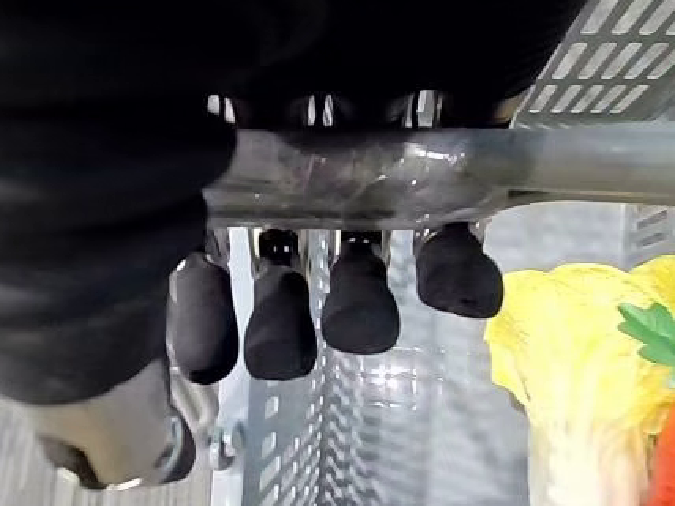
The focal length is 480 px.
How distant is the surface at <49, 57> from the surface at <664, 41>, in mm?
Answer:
Around 311 millimeters, point to point.
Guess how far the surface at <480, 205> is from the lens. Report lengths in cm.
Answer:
I'd say 9.6 centimeters.
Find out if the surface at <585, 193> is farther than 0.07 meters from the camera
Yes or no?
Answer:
yes
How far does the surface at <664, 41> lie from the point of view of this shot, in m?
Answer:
It's roughly 0.274 meters from the lens.
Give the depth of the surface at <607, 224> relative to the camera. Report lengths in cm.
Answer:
36.0 centimeters, roughly.
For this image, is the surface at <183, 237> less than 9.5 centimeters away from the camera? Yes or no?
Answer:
yes
